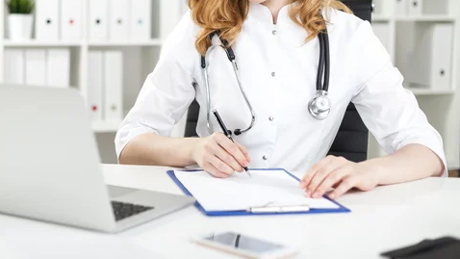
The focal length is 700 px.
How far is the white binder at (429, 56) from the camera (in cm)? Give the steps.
Endpoints: (433, 23), (433, 89)
Actual size ≈ 32.7 cm
Size in pixels = 89 - 23 = 66 px
Depth = focal length · actual size / size in pixels = 700 · 32.7 / 66 = 346.8 cm
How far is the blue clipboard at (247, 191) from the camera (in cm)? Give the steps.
Endpoints: (167, 171), (349, 211)
Actual size ≈ 29.2 cm
Size in pixels = √((349 - 167)² + (211 - 171)²) = 186 px
Depth = focal length · actual size / size in pixels = 700 · 29.2 / 186 = 109.9 cm
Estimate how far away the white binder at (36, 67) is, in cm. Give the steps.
Endpoints: (36, 49), (36, 85)
Actual size ≈ 15.6 cm
Size in pixels = 85 - 49 = 36 px
Depth = focal length · actual size / size in pixels = 700 · 15.6 / 36 = 303.3 cm
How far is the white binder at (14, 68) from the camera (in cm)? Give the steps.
Endpoints: (14, 48), (14, 83)
Actual size ≈ 14.8 cm
Size in pixels = 83 - 48 = 35 px
Depth = focal length · actual size / size in pixels = 700 · 14.8 / 35 = 296.0 cm
